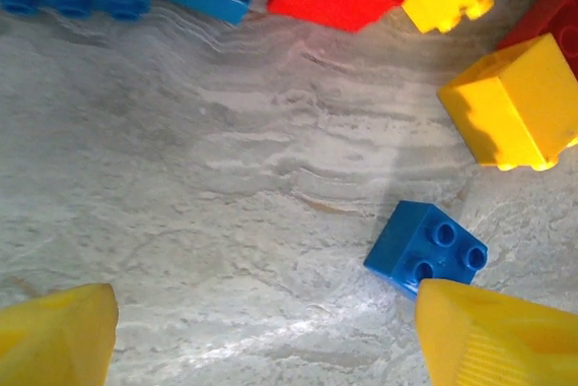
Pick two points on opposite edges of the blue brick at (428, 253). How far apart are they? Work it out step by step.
True size ≈ 3.1 cm
Edges: (405, 290), (451, 219)
Apparent size = √((451 - 405)² + (290 - 219)²) = 85 px
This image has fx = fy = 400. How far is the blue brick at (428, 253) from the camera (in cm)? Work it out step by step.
Depth = focal length · true size / apparent size = 400 · 3.1 / 85 = 14.6 cm
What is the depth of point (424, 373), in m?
0.164
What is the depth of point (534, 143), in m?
0.144
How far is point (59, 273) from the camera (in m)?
0.131
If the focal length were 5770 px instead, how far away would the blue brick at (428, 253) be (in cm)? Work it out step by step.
Depth = focal length · true size / apparent size = 5770 · 3.1 / 85 = 210.4 cm
